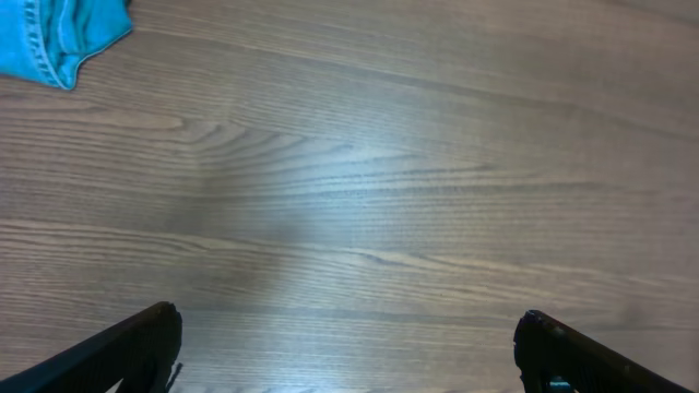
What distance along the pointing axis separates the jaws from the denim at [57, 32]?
It's 28.7 centimetres.

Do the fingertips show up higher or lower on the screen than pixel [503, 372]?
The fingertips are higher in the camera image.

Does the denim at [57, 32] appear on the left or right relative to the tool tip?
Easy: left.

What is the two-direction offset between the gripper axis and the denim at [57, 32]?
You'd move 27.1 centimetres left and 6.7 centimetres up.

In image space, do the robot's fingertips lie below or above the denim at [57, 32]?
In the picture, the robot's fingertips are below the denim at [57, 32].

